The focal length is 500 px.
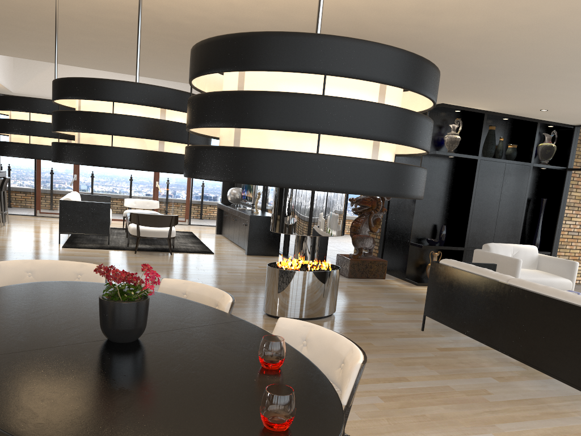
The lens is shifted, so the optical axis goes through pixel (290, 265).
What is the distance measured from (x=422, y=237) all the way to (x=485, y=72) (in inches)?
124

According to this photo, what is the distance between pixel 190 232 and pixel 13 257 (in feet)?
16.0

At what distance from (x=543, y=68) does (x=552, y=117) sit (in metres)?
3.16

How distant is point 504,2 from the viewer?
11.1ft

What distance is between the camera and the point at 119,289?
1913 millimetres

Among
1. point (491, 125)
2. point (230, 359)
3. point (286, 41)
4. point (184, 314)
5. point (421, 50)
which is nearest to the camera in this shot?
point (286, 41)

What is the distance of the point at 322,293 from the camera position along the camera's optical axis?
5.27 m

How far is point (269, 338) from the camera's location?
1.81 m

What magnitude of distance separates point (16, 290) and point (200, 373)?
134 centimetres

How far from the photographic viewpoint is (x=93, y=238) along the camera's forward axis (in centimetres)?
939

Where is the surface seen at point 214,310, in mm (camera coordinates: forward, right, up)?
(2448, -373, -219)

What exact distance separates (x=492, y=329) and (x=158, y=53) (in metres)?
4.73

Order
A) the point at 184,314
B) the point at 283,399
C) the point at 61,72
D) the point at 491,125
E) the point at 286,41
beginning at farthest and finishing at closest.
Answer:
the point at 61,72 > the point at 491,125 > the point at 184,314 > the point at 283,399 > the point at 286,41

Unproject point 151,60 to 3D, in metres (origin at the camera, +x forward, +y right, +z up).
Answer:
(6.27, -1.74, 2.57)

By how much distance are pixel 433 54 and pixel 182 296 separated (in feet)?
11.6

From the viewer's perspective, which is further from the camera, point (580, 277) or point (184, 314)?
point (580, 277)

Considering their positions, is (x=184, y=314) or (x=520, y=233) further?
(x=520, y=233)

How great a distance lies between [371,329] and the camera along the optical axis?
5147 mm

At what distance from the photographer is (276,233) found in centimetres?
930

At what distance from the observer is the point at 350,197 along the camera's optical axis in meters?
8.44

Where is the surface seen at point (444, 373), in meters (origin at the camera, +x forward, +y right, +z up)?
(4.09, 1.26, -0.88)

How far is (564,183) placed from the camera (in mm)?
8327

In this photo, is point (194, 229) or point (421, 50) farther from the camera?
point (194, 229)
